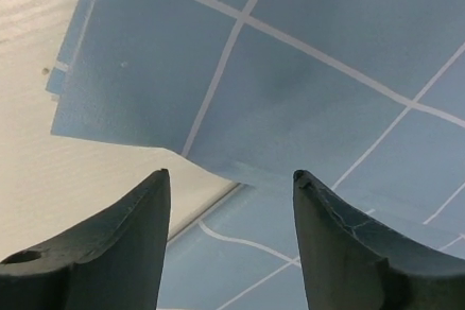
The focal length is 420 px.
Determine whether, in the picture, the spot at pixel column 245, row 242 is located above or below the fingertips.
In the picture, the spot at pixel column 245, row 242 is below the fingertips.

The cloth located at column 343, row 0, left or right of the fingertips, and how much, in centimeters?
3.9 cm to the right or so.

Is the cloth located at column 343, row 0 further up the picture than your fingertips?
Yes.

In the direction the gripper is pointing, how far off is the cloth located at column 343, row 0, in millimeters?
43 mm more.

